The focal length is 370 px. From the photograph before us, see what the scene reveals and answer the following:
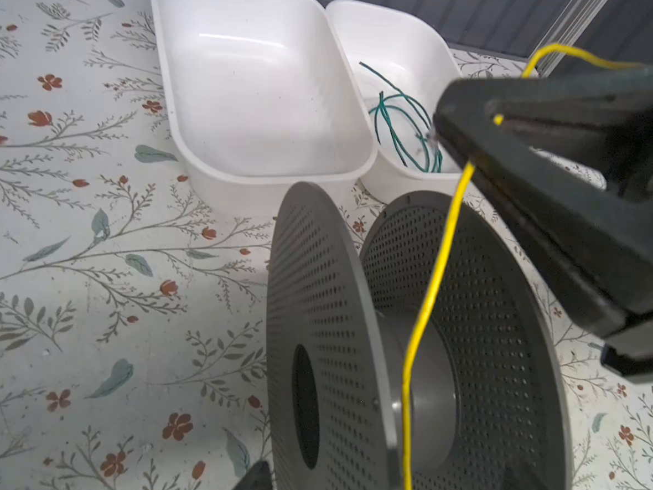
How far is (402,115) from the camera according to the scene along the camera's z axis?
476 millimetres

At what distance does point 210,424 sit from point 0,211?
20.1 centimetres

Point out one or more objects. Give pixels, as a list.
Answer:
- green cable (396,125)
- yellow cable (436,280)

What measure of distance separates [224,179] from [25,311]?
14.5 centimetres

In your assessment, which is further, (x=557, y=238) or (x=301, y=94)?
(x=301, y=94)

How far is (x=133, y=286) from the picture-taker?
29.5 centimetres

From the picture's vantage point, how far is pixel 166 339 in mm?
281

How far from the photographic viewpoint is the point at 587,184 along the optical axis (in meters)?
0.084

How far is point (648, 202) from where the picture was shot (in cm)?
7.6

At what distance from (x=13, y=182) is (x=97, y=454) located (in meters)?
0.194

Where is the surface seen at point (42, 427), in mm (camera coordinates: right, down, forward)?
(-162, 100, 243)

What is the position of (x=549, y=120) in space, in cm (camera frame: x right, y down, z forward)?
(6.8, -3.5, 10.6)

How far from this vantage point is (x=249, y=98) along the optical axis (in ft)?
1.358

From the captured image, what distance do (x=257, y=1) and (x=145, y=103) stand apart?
15.6cm

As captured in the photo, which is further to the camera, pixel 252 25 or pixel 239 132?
pixel 252 25

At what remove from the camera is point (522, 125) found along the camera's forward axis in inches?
4.33

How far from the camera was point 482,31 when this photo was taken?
0.652m

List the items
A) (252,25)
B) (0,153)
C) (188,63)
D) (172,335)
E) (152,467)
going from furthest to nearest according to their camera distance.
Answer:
(252,25) → (188,63) → (0,153) → (172,335) → (152,467)
